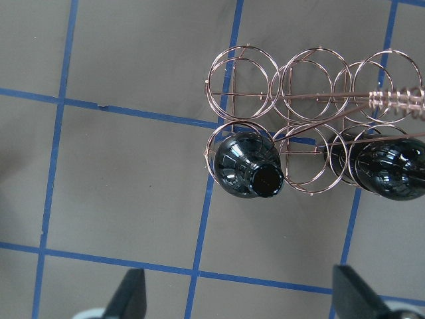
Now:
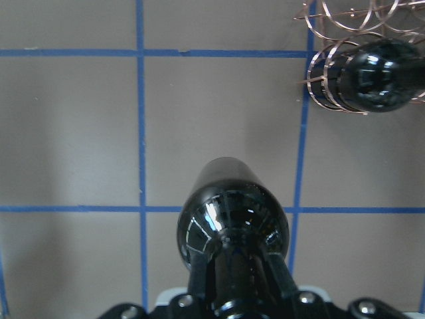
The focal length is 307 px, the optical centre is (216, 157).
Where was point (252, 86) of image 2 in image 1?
[164, 148]
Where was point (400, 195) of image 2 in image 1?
[298, 271]
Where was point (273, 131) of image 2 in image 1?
[180, 192]
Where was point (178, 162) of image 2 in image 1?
[83, 209]
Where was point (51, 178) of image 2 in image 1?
out of view
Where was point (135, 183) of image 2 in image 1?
[37, 224]
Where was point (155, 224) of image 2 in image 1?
[52, 268]
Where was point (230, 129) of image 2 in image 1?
[138, 185]
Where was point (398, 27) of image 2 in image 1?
[302, 114]
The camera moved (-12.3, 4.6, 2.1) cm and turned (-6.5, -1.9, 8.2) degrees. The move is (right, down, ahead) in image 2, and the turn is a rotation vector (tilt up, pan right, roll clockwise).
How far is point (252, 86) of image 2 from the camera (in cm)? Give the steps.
Match in image 1: (164, 148)
Lens distortion: small
Corrected for the turn = (164, 148) rotated by (6.5, 1.9, -8.2) degrees = (171, 120)
Shift in x = 171 − 252 = -81 px
Pixels from centre = 171 − 216 = -45 px
Depth = (focal length × move right − pixels from centre × move ahead) ÷ shift = (307 × (-12.3) − (-45) × 2.1) ÷ (-81) = (-3776.1 − (-94.5)) ÷ (-81) = -3681.6 ÷ (-81) = 45.5 cm
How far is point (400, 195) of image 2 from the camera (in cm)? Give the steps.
Match in image 1: (298, 271)
Lens distortion: small
Corrected for the turn = (298, 271) rotated by (6.5, 1.9, -8.2) degrees = (319, 221)
Shift in x = 319 − 400 = -81 px
Pixels from centre = 319 − 216 = 103 px
Depth = (focal length × move right − pixels from centre × move ahead) ÷ shift = (307 × (-12.3) − 103 × 2.1) ÷ (-81) = (-3776.1 − 216.3) ÷ (-81) = -3992.4 ÷ (-81) = 49.3 cm
